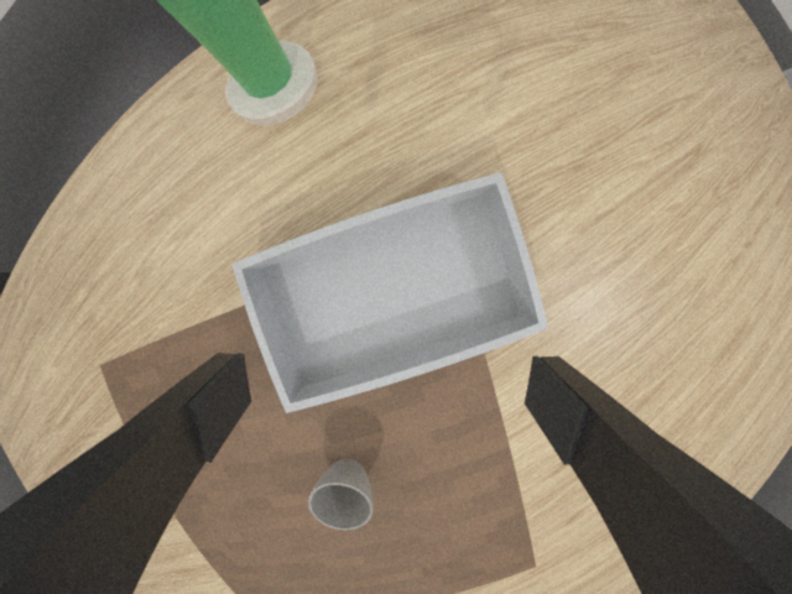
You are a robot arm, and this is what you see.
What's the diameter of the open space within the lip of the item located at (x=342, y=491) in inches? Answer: 2.0 in
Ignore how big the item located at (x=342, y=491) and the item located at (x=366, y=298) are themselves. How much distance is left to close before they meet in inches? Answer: 2.7 in
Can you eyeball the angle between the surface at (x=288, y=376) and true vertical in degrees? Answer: 0 degrees
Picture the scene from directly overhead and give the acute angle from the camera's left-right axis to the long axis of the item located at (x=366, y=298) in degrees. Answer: 18 degrees
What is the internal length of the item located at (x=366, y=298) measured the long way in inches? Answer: 7.9 in
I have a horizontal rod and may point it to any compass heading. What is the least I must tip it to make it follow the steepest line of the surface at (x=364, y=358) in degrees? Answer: 0 degrees
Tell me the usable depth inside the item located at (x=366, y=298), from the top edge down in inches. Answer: 1.7 in
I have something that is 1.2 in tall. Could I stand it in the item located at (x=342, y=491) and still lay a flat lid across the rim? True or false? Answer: true
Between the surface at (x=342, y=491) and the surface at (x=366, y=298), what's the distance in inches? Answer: 7.7 in
